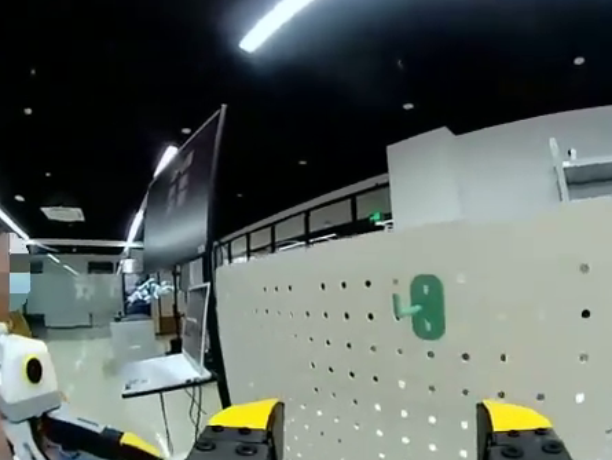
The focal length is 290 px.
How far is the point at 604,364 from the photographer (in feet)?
0.263

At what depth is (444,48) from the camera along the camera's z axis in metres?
1.702

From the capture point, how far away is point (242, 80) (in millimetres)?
2248

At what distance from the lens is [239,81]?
225.9 centimetres

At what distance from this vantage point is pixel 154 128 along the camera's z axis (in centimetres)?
269.3

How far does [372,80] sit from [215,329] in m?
2.251

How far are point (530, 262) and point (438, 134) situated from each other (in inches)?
114.28

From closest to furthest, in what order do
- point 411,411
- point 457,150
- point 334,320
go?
point 411,411, point 334,320, point 457,150

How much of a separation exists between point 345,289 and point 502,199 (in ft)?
8.543

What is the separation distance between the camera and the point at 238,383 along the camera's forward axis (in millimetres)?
395

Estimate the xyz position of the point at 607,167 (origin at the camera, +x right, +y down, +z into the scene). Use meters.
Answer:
(1.989, -0.552, 1.157)

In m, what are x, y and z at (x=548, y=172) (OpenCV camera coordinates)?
(2.034, -0.591, 1.854)

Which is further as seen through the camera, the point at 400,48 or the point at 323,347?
the point at 400,48

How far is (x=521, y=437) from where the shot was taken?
5.1 centimetres

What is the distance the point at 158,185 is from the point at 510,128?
9.292ft

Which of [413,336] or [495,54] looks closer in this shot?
[413,336]

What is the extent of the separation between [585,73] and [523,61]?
23.52 inches

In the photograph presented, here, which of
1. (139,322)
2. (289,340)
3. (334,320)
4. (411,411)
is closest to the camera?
(411,411)

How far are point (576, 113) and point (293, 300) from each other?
296.7 cm

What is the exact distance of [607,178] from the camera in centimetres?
128.0

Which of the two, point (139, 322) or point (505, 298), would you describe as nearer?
point (505, 298)

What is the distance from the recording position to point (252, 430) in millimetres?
77

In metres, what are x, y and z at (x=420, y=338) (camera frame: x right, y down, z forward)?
(0.077, 0.074, 0.179)
